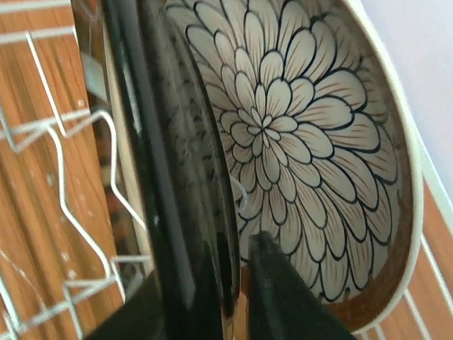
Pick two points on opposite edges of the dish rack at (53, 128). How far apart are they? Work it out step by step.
Real size ≈ 19.6 cm
Opposite edges: (17, 33), (49, 319)
Size in the image = √((49 - 17)² + (319 - 33)²) = 288 px
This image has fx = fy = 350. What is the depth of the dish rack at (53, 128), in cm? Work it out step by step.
Distance = focal length · real size / size in the image = 350 · 19.6 / 288 = 23.8 cm
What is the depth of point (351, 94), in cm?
12.9
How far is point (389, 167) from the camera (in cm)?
12.0
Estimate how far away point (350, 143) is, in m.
0.137
